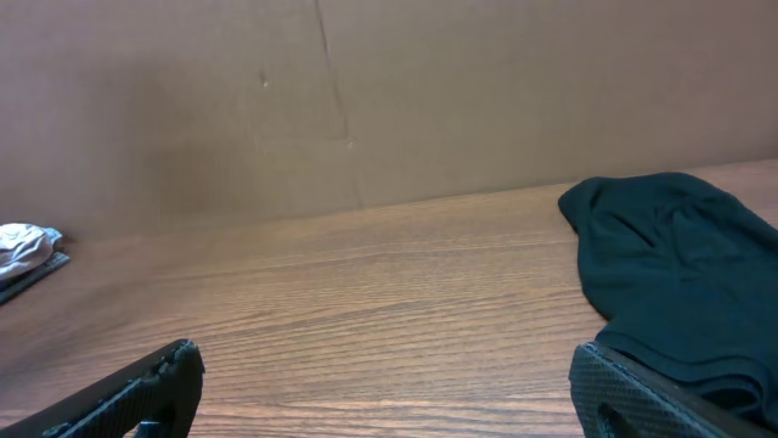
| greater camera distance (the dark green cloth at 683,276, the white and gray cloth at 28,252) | white and gray cloth |
